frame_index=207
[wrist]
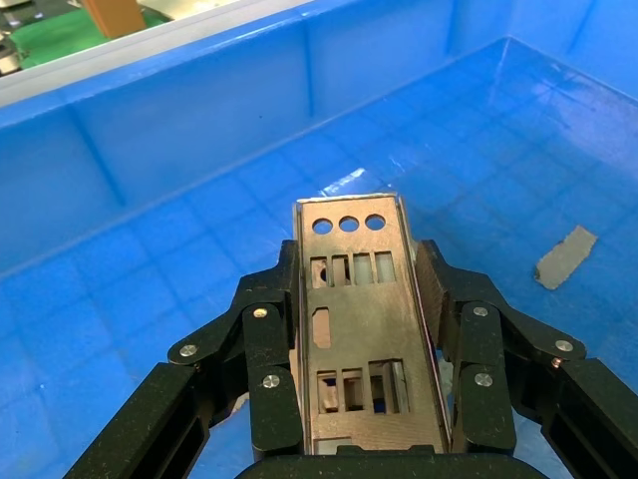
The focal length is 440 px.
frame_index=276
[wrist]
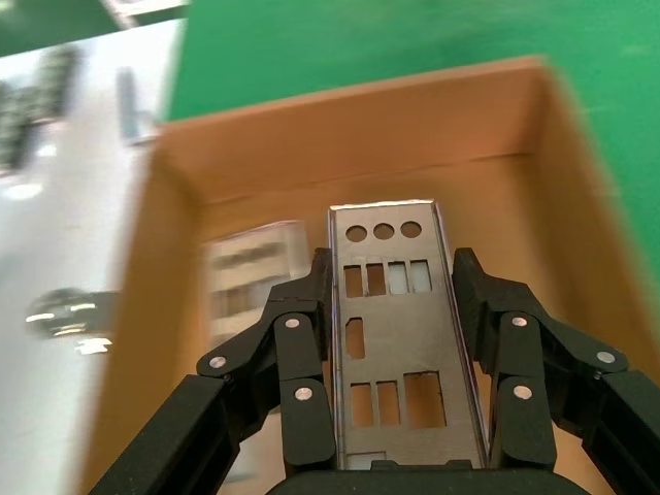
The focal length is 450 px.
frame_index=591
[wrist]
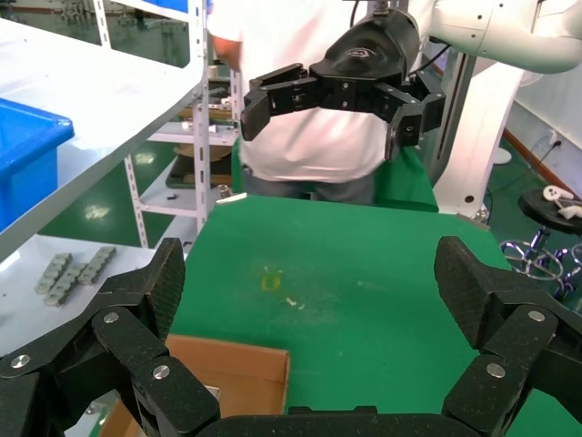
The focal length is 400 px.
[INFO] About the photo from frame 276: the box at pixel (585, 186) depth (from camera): 18.1 cm
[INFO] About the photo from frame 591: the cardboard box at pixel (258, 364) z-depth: 51.1 cm
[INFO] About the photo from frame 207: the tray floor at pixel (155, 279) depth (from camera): 21.3 cm
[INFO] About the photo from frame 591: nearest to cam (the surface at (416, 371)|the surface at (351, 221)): The surface at (416, 371)
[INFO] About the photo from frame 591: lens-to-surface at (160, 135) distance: 150.2 cm
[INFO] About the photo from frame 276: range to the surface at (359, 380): 14.2 cm
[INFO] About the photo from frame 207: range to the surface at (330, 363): 14.5 cm
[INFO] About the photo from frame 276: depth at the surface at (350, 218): 18.3 cm
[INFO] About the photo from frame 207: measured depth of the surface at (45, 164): 19.5 cm
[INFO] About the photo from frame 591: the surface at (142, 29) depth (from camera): 473.0 cm
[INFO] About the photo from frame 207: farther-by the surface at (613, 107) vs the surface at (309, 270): 11.2 cm
